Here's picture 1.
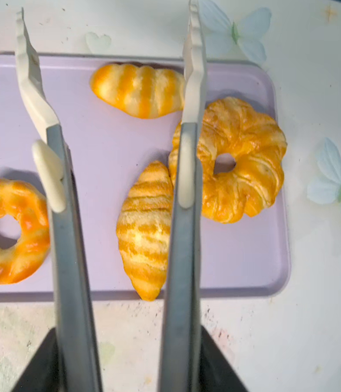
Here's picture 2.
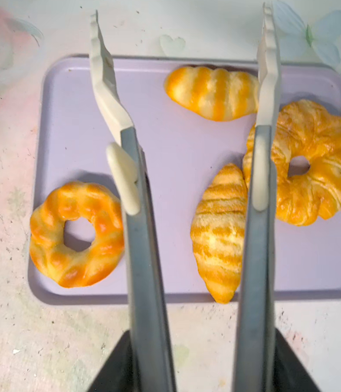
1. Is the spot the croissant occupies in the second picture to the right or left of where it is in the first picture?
right
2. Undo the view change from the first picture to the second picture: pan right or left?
right
